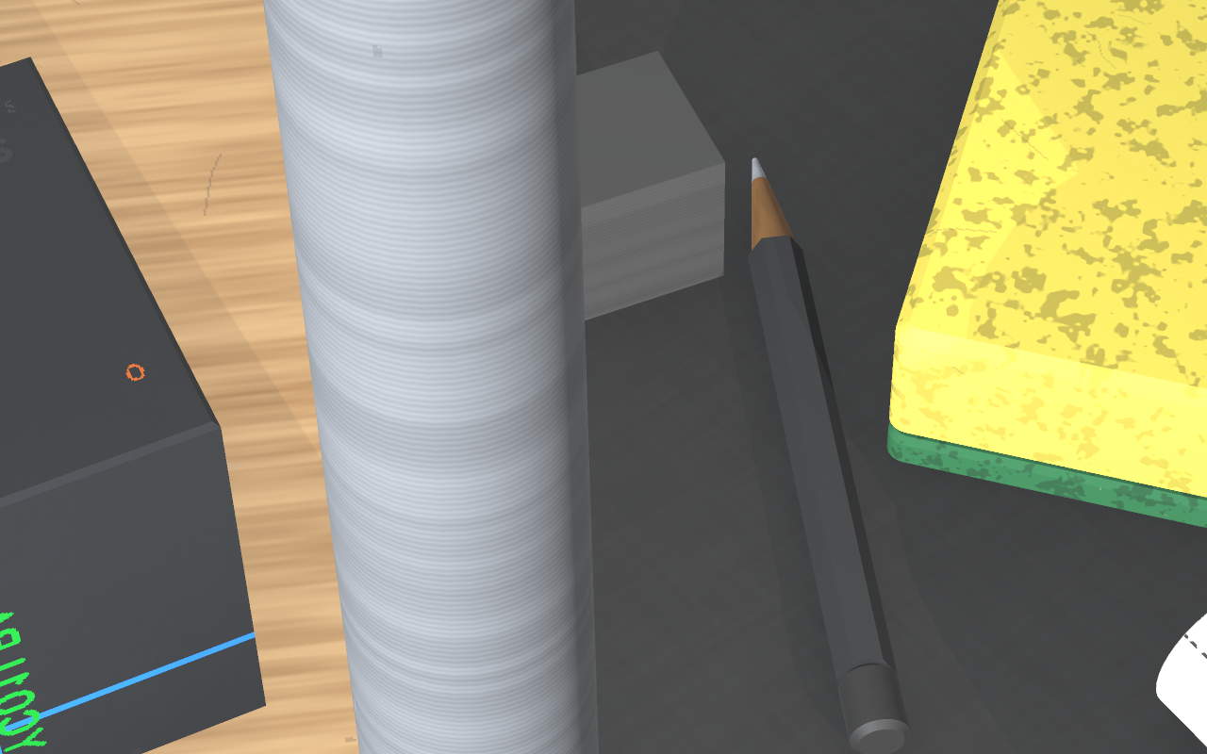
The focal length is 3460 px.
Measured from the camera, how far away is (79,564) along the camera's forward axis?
43.8 cm

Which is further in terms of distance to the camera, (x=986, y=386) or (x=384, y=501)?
(x=986, y=386)

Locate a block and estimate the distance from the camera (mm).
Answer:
[645, 187], 517 mm

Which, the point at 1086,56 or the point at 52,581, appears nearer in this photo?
the point at 52,581

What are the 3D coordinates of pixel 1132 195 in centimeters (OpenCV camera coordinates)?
(7.8, -2.7, 50.9)

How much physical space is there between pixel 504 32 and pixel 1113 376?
283mm

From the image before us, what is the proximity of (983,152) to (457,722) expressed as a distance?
25.8 centimetres

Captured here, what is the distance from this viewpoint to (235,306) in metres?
0.526

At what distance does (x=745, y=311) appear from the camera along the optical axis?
535mm

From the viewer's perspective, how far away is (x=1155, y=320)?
494mm

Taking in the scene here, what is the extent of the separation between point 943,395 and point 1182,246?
0.041 m

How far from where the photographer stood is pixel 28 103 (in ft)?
1.531

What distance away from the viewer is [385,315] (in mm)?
237

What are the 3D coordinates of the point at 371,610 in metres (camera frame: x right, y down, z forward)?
(-0.018, 0.018, 0.267)

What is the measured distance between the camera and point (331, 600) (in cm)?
49.1

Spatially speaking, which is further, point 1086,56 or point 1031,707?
point 1086,56

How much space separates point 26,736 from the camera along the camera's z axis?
1.507ft

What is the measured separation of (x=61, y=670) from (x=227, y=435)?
6.7 centimetres
